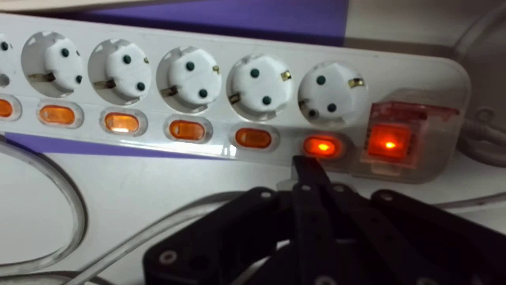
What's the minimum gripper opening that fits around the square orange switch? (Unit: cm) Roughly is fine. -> 2 cm
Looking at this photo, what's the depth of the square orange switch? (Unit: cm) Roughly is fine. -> 17 cm
